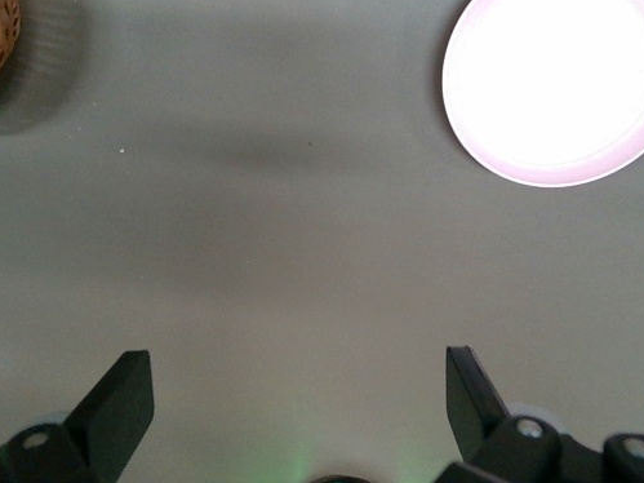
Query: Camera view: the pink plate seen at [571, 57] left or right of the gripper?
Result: Right.
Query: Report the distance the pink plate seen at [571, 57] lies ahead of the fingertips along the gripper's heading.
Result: Roughly 0.265 meters.
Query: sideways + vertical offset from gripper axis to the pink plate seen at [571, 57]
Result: Right: 0.213 meters, then up: 0.128 meters.
